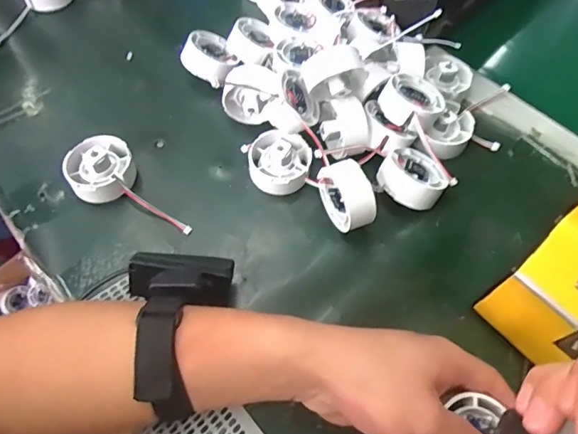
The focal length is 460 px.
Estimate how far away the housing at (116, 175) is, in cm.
38.5
